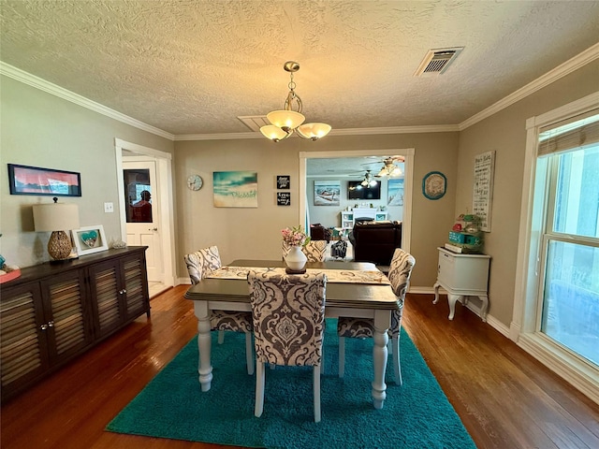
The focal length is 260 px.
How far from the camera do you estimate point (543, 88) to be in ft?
7.19

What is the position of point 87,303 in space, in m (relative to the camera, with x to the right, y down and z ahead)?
(-1.86, 0.69, 2.25)

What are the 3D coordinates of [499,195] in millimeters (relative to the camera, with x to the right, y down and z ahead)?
(2155, -318, 2764)

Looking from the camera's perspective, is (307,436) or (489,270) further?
(489,270)

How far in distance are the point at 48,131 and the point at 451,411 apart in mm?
3897

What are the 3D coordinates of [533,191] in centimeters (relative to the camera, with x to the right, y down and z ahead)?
(211, -30, 231)

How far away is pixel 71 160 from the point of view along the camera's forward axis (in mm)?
2520

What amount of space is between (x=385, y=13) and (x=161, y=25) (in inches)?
50.9

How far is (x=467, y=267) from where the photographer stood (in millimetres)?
2945

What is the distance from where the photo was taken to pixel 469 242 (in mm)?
3062

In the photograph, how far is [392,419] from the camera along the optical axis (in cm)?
162

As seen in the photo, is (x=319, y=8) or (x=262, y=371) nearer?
(x=319, y=8)

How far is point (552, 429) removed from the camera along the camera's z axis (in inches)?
60.9

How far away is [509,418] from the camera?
5.34 ft

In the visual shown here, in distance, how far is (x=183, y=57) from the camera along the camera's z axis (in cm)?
185

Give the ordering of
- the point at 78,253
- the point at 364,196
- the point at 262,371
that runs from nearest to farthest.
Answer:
the point at 262,371 < the point at 78,253 < the point at 364,196

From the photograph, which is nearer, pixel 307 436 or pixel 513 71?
pixel 307 436

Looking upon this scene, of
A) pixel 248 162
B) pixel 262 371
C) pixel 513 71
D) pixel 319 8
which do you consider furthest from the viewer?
pixel 248 162

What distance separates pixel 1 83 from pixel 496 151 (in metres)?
4.54

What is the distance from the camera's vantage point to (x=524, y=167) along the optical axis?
239 cm

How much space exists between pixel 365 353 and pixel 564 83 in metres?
2.73

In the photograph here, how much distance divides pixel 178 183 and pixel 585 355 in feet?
16.3

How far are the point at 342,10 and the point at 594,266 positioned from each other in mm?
2550
